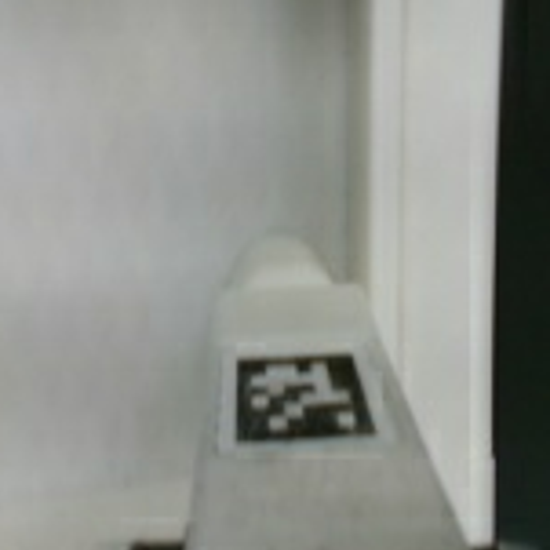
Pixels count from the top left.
How much distance separates the camera from the point at 285,224?
A. 11.1 in
B. 6.0 in
Answer:
B.
please estimate depth for the point at 23,191
A. 5.8 in
B. 9.9 in
C. 3.3 in
Answer:
A.
Estimate depth: the point at 165,165.
A. 5.8 in
B. 12.6 in
Answer:
A.
